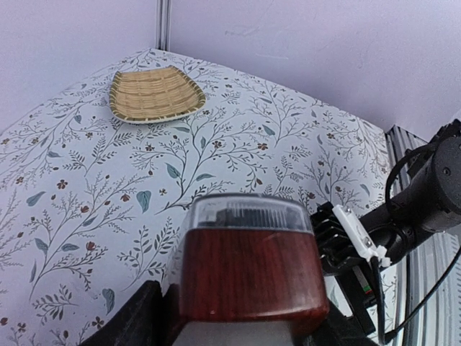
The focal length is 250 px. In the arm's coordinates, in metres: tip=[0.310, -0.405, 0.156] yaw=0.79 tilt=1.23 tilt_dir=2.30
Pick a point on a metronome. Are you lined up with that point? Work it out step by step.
Metronome: pixel (248, 270)
Going straight down, the gripper lands at: (229, 294)
Offset right in the picture: about -0.003 m
Offset up in the picture: about -0.007 m (measured parallel to the ground, though from here the point appears above the landing spot)
Picture right, in the arm's axes = (cos(yaw), sin(yaw)) = (cos(0.79), sin(0.79)) = (0.704, 0.710)
Picture up, in the arm's axes = (-sin(yaw), cos(yaw)) = (-0.710, 0.704)
Move = offset right * picture right + offset up * picture up = -0.003 * (0.704, 0.710) + (-0.007) * (-0.710, 0.704) = (0.003, -0.007) m
Goal = tip + move = (0.310, -0.405) + (0.003, -0.007) = (0.313, -0.412) m
Distance to move = sqrt(0.003^2 + (-0.007)^2) = 0.008 m
Lined up (within 0.02 m)? 0.008 < 0.02, so yes
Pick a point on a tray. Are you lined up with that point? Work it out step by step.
Tray: pixel (153, 95)
Going straight down, the gripper lands at: (229, 294)
Offset right in the picture: about -0.126 m
Offset up in the picture: about 0.390 m
Picture right, in the arm's axes = (cos(yaw), sin(yaw)) = (cos(0.79), sin(0.79)) = (0.704, 0.710)
Picture up, in the arm's axes = (-sin(yaw), cos(yaw)) = (-0.710, 0.704)
Move = offset right * picture right + offset up * picture up = -0.126 * (0.704, 0.710) + 0.390 * (-0.710, 0.704) = (-0.366, 0.185) m
Goal = tip + move = (0.310, -0.405) + (-0.366, 0.185) = (-0.056, -0.220) m
Distance to move = sqrt((-0.366)^2 + 0.185^2) = 0.410 m
Lined up (within 0.02 m)? 0.410 >= 0.02, so no
